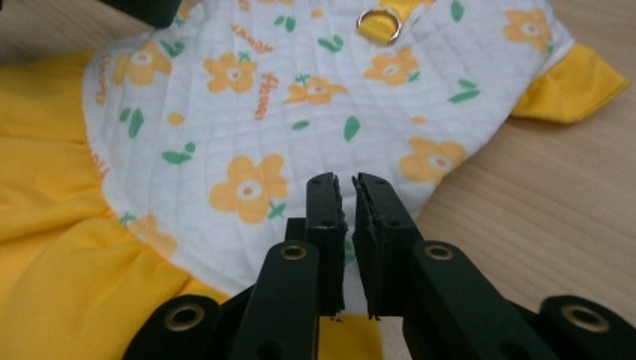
Prompt: teleop here, will the yellow cuff near (576, 86) fit between the pads at 0.04 m open?
(a) Yes
(b) No
Response: (a) Yes

Prompt: Say how far the yellow cuff near (576, 86) is from the flowered cloth near (248, 101).
(a) 0.33 m
(b) 0.16 m
Response: (b) 0.16 m

